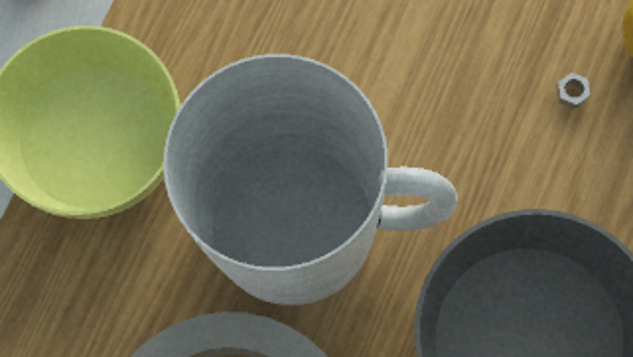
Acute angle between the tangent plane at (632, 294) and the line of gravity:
14°
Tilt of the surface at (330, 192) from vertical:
90°
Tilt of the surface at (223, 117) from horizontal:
88°
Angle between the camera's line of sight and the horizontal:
75°
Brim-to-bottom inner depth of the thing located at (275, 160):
3.9 inches
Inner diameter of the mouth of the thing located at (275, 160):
3.0 inches
